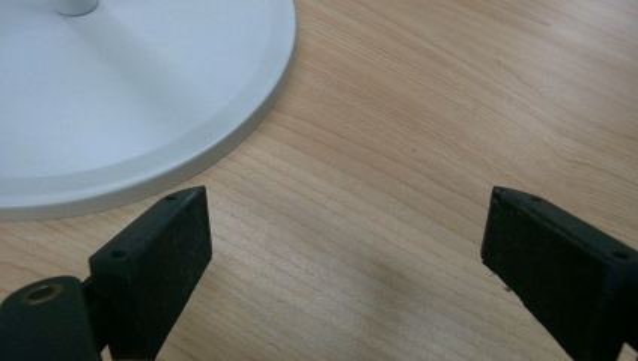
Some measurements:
Input: Give me the range from the camera to the spot at pixel 313,263. Give it in centimetres.
Output: 12.3 cm
Input: The spot at pixel 182,294 further away than the spot at pixel 349,148? (Y/N)
Output: N
Input: In this picture, how far from the camera is the spot at pixel 259,269? Give it in centimetres.
Output: 11.9 cm
Input: Estimate how far from the lens the spot at pixel 343,169 is. Give it in centimetres.
Output: 14.3 cm
